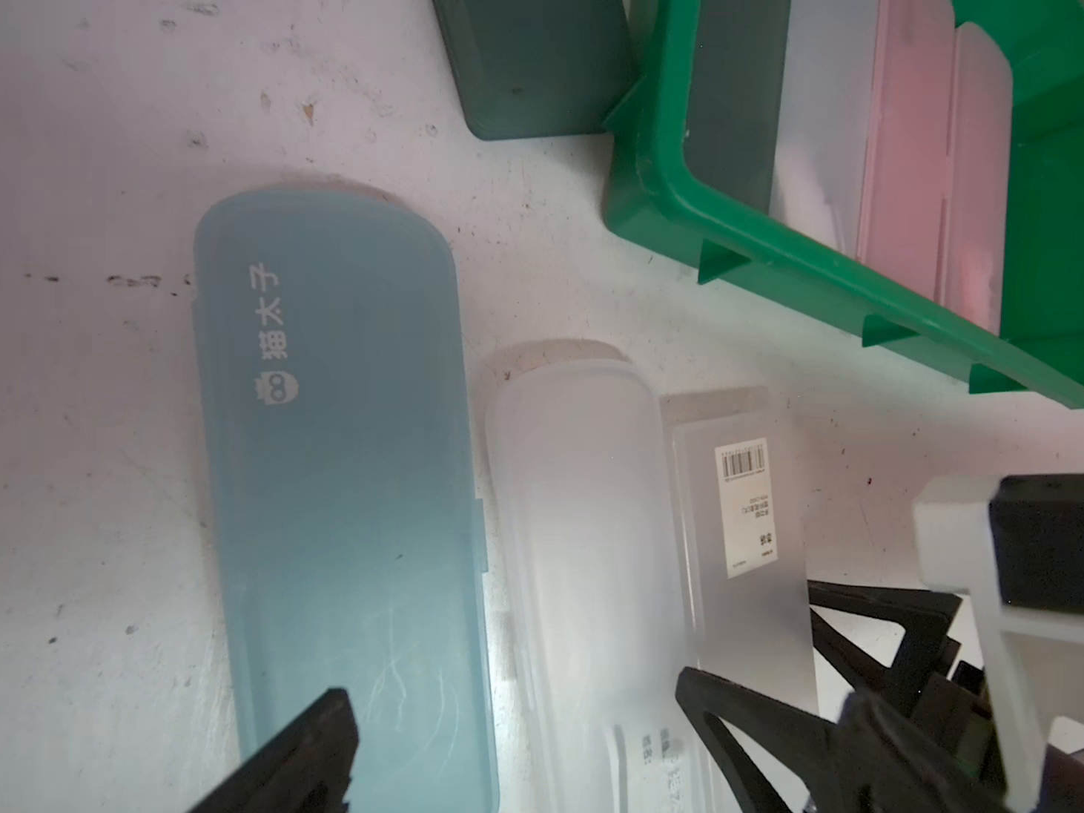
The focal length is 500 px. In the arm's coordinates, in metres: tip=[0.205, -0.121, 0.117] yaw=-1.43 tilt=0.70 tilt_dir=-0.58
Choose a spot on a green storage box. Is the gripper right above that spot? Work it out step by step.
Green storage box: at (666, 211)
Where the gripper would land: (464, 597)
Gap right in the picture ≈ 0.056 m
Gap up in the picture ≈ 0.124 m
Picture right, in the arm's axes = (cos(yaw), sin(yaw)) = (cos(-1.43), sin(-1.43)) = (0.140, -0.990)
Picture up, in the arm's axes = (-sin(yaw), cos(yaw)) = (0.990, 0.140)
Move = gap right × picture right + gap up × picture up = 0.056 × (0.140, -0.990) + 0.124 × (0.990, 0.140) = (0.131, -0.038) m
Goal = tip + move = (0.205, -0.121) + (0.131, -0.038) = (0.336, -0.159) m
Length of the move = √(0.131² + (-0.038)²) = 0.136 m
Lined up (within 0.02 m)? 0.136 ≥ 0.02, so no
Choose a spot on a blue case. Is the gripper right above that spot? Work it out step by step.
Blue case: at (350, 532)
Where the gripper would land: (464, 597)
Gap right in the picture ≈ -0.037 m
Gap up in the picture ≈ 0.024 m
Picture right, in the arm's axes = (cos(yaw), sin(yaw)) = (cos(-1.43), sin(-1.43)) = (0.140, -0.990)
Picture up, in the arm's axes = (-sin(yaw), cos(yaw)) = (0.990, 0.140)
Move = gap right × picture right + gap up × picture up = -0.037 × (0.140, -0.990) + 0.024 × (0.990, 0.140) = (0.019, 0.040) m
Goal = tip + move = (0.205, -0.121) + (0.019, 0.040) = (0.224, -0.081) m
Length of the move = √(0.019² + 0.040²) = 0.044 m
Lined up (within 0.02 m)? 0.044 ≥ 0.02, so no
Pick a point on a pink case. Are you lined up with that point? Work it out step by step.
Pink case: at (904, 183)
Where the gripper would land: (464, 597)
Gap right in the picture ≈ 0.249 m
Gap up in the picture ≈ 0.195 m
Picture right, in the arm's axes = (cos(yaw), sin(yaw)) = (cos(-1.43), sin(-1.43)) = (0.140, -0.990)
Picture up, in the arm's axes = (-sin(yaw), cos(yaw)) = (0.990, 0.140)
Move = gap right × picture right + gap up × picture up = 0.249 × (0.140, -0.990) + 0.195 × (0.990, 0.140) = (0.228, -0.219) m
Goal = tip + move = (0.205, -0.121) + (0.228, -0.219) = (0.433, -0.340) m
Length of the move = √(0.228² + (-0.219)²) = 0.316 m
Lined up (within 0.02 m)? 0.316 ≥ 0.02, so no
